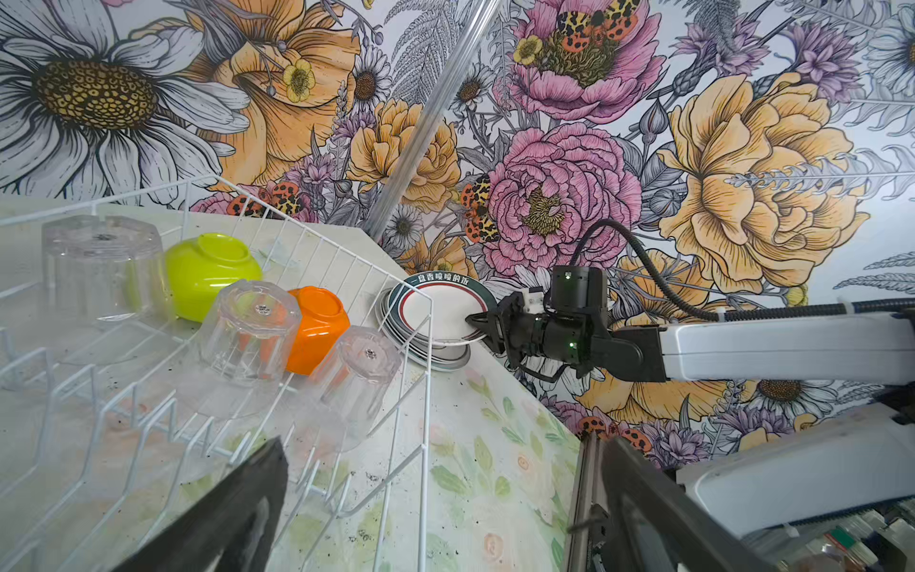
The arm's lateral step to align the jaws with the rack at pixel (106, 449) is 9.9 in left.
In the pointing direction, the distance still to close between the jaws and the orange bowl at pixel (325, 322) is 9.7 in.
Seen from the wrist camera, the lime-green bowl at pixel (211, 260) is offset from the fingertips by 9.6 in left.
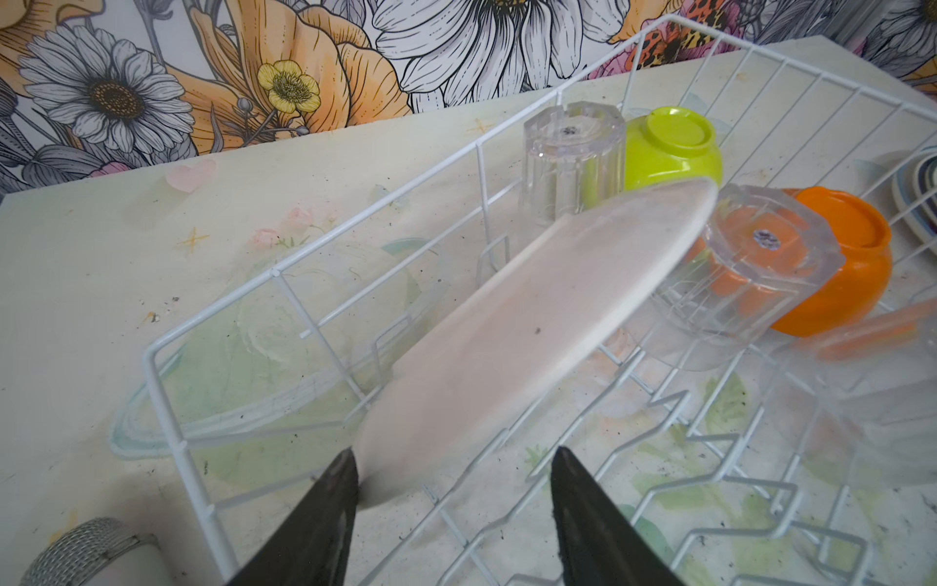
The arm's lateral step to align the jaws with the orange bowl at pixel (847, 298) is 10.0 in right.
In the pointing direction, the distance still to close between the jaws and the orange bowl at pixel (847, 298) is 4.7 in.
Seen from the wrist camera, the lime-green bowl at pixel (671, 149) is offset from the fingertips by 6.7 in right.
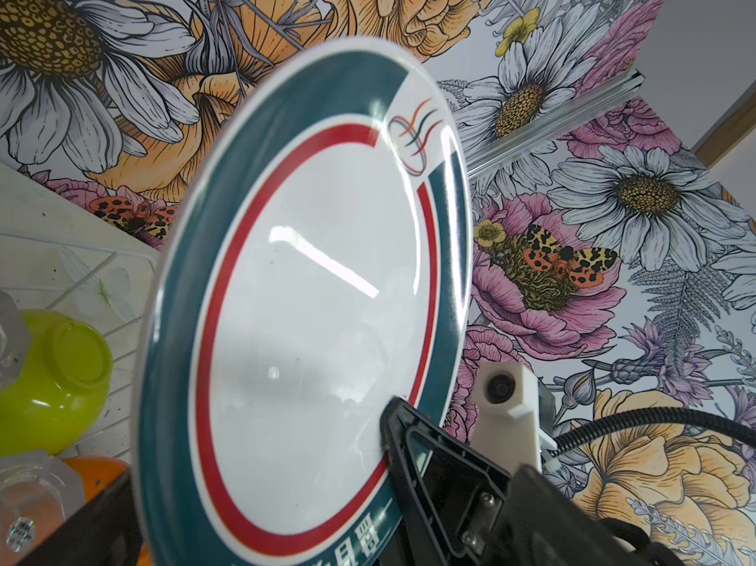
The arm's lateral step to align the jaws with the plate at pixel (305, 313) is 0.3 in left.
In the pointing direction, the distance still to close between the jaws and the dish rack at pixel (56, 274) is 11.9 in.
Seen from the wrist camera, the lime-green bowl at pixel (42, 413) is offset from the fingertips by 7.6 in left.
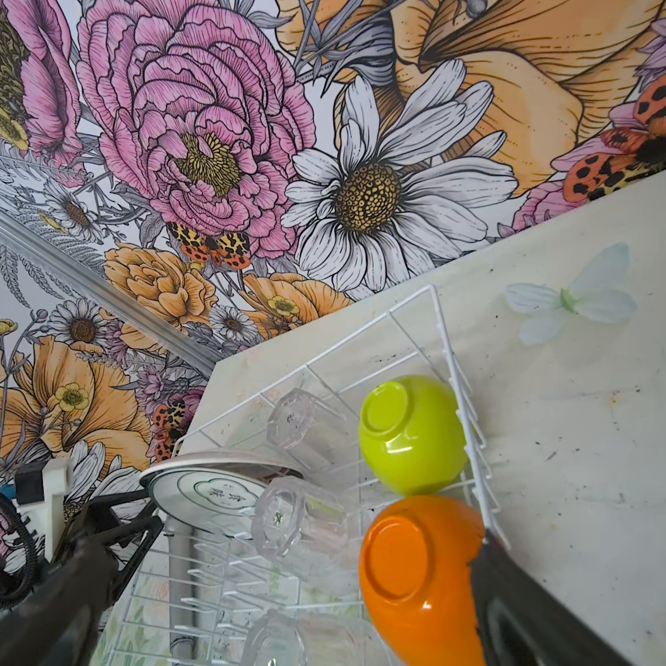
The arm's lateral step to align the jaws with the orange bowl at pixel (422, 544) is 3.7 in right.
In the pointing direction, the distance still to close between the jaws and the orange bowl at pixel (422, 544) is 4.4 in.
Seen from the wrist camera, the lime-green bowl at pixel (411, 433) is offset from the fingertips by 4.2 in right.
